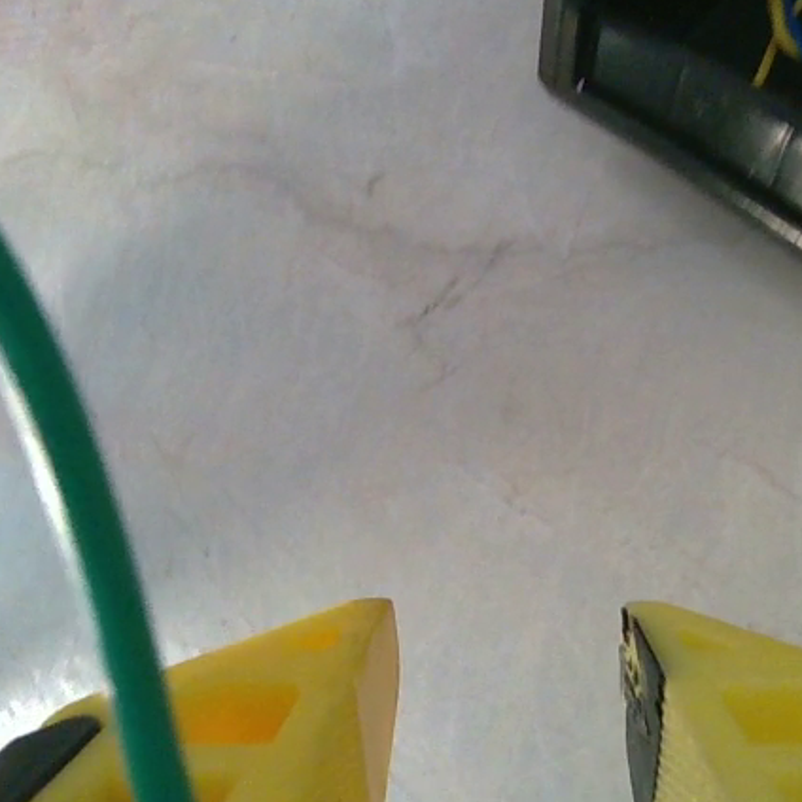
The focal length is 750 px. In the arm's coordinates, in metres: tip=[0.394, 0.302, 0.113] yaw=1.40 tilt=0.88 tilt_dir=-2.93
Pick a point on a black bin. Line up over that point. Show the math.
Black bin: pixel (736, 114)
Spot straight below the gripper: (511, 640)
Gap right in the image: about 0.031 m
Gap up in the image: about 0.106 m
Image right, in the arm's axes = (cos(yaw), sin(yaw)) = (cos(1.40), sin(1.40)) = (0.170, 0.985)
Image up, in the arm's axes = (-sin(yaw), cos(yaw)) = (-0.985, 0.170)
Move = gap right * image right + gap up * image up = 0.031 * (0.170, 0.985) + 0.106 * (-0.985, 0.170) = (-0.099, 0.049) m
New position = tip + move = (0.394, 0.302) + (-0.099, 0.049) = (0.295, 0.351) m
Distance to move = sqrt((-0.099)^2 + 0.049^2) = 0.110 m
Lined up before moving (within 0.02 m)? 0.110 >= 0.02, so no
